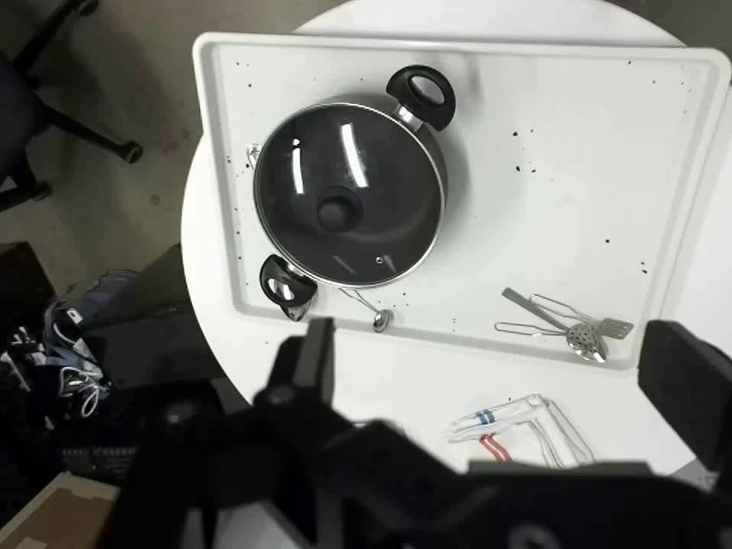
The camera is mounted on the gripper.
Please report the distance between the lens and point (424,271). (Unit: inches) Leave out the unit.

34

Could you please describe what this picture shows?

A lidded pot with black handles and several metal kitchen utensils sit on a white tray on a white round table, with a striped white cloth nearby and dark gripper parts in the foreground.

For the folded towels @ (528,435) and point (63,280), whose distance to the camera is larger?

point (63,280)

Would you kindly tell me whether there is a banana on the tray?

No, there isn't.

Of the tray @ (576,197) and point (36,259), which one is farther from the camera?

point (36,259)

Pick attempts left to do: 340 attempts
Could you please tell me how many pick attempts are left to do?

There are 340 attempts left to do.

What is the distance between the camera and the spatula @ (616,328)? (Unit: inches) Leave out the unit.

32

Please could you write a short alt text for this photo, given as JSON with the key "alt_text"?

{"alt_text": "Overhead view of a covered cooking pot and metal utensils on a white tray"}

